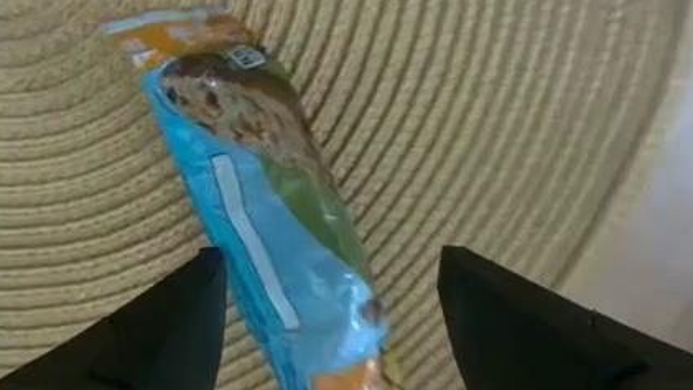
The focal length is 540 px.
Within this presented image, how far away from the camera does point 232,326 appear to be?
0.14 m

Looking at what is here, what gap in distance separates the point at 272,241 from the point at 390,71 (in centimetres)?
5.8

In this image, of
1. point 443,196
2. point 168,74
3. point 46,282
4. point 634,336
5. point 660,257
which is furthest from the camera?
point 660,257

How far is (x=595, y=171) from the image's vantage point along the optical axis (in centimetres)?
16.2

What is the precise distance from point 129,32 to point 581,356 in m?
0.10

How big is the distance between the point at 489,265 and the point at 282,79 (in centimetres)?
5.8

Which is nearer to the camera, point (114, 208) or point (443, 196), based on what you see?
point (114, 208)

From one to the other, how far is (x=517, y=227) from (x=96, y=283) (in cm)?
11.6

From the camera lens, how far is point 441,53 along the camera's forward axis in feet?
0.47

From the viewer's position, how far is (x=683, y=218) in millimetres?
176

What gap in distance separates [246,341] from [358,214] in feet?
0.15

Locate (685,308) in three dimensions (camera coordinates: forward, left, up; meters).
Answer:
(0.184, -0.109, -0.036)

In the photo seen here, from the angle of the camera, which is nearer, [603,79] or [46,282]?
[46,282]

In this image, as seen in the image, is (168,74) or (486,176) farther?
(486,176)

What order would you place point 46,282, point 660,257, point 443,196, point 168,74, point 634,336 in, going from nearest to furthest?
point 634,336
point 168,74
point 46,282
point 443,196
point 660,257

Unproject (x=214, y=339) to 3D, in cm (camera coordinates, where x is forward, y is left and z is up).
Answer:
(9.1, 2.3, -2.5)

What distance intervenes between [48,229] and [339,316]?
0.07 m

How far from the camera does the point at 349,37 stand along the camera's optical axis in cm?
13.5

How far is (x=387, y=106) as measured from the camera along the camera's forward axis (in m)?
0.14

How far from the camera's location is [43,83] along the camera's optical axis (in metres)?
0.12

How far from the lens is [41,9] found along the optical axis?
0.12 m

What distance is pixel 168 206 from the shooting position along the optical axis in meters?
0.13

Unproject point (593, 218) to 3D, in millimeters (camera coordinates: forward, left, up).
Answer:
(165, -72, -7)
